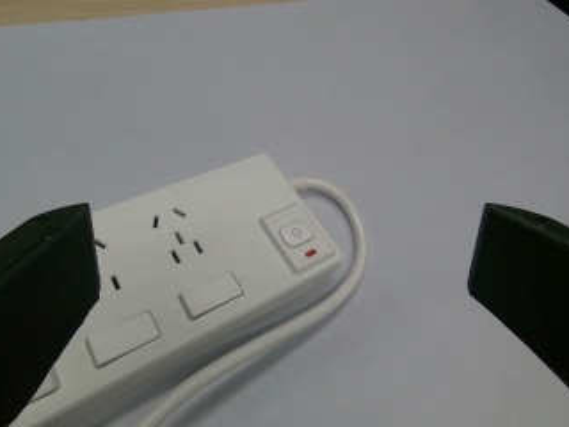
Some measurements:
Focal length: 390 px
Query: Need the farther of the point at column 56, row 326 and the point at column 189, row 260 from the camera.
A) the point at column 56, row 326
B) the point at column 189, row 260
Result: B)
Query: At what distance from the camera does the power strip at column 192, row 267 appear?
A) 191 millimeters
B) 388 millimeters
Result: A)
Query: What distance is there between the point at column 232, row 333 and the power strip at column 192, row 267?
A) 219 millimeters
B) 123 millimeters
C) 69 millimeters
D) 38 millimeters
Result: D)
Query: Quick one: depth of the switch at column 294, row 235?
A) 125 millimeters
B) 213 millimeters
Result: B)
